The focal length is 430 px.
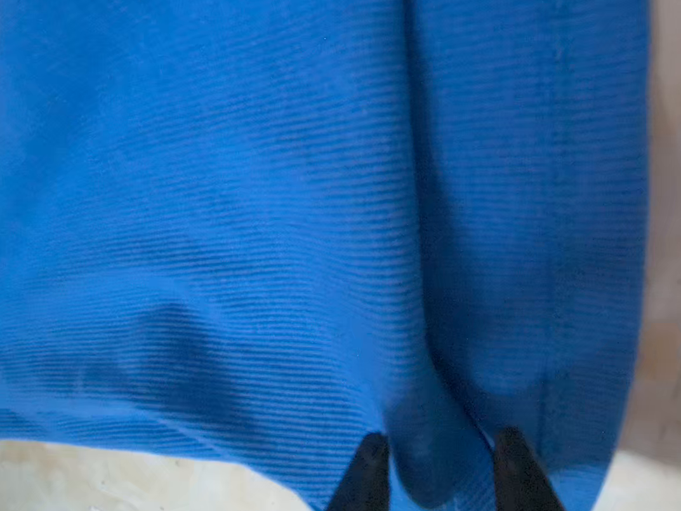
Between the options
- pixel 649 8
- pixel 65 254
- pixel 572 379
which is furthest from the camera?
pixel 65 254

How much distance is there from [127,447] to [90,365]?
0.117 feet

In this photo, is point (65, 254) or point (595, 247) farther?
point (65, 254)

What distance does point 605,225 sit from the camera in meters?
0.072

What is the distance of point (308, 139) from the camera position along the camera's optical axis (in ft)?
0.292

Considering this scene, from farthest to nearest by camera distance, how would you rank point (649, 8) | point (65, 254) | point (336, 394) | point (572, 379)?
point (65, 254)
point (336, 394)
point (572, 379)
point (649, 8)

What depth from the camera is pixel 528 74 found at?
0.070m

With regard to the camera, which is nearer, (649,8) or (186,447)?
(649,8)

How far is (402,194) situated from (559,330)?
0.136 feet

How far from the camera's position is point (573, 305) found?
0.079 meters

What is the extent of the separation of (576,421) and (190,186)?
0.103 meters

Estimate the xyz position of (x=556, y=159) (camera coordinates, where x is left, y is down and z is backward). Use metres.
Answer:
(-0.040, -0.017, -0.072)

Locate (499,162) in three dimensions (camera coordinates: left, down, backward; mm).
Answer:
(-31, -17, -77)

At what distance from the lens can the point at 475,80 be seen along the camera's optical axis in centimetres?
7.5

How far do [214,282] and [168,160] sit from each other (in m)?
0.030

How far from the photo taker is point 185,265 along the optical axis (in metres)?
0.122

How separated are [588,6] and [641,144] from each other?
0.97 inches

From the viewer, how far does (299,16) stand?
0.083 meters

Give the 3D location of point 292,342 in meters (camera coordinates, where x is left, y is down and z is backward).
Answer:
(0.011, 0.021, -0.117)

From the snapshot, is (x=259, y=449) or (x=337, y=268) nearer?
(x=337, y=268)

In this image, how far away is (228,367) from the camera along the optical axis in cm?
12.9

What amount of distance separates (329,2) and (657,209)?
0.235ft

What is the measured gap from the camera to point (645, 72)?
62mm
